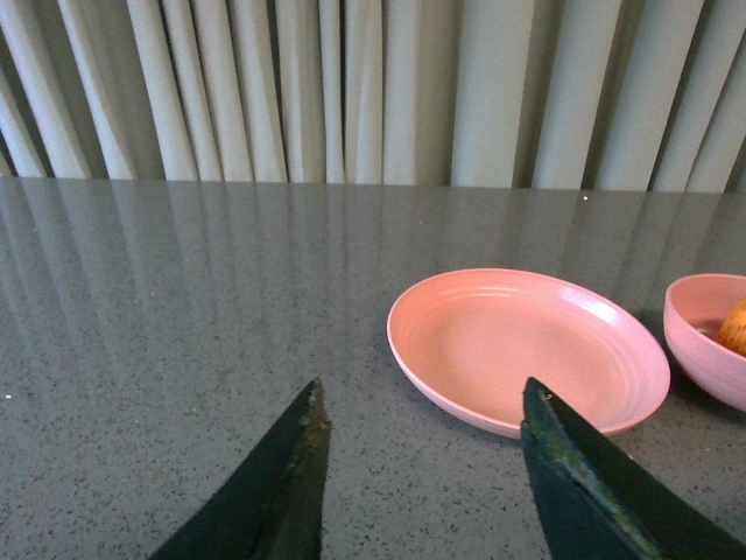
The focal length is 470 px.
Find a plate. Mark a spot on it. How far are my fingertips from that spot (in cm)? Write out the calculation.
Where the fingertips would meet: pixel (413, 385), depth ~ 10.2 cm
Plate: pixel (474, 331), depth ~ 37.7 cm
Forward = object depth - fingertip depth = 37.7 - 10.2 = 27.5 cm
Right of the fingertips ~ 7.4 cm
Down from the fingertips ~ 1.5 cm
Straight-line distance = sqrt(forward**2 + right**2 + down**2) = sqrt(27.5**2 + 7.4**2 + 1.5**2) = 28.5 cm
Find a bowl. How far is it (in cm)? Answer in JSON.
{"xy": [701, 300], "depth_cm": 36.7}
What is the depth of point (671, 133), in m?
0.686
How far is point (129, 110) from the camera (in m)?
0.702
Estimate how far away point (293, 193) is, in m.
0.701
